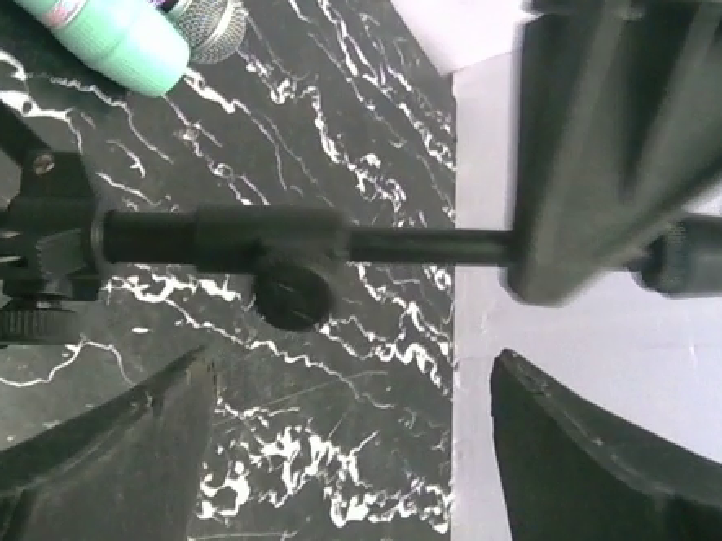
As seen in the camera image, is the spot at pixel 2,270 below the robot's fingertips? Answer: no
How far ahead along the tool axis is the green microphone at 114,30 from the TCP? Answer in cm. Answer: 20.8
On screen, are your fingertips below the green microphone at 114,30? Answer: yes
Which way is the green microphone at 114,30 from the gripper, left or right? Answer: left
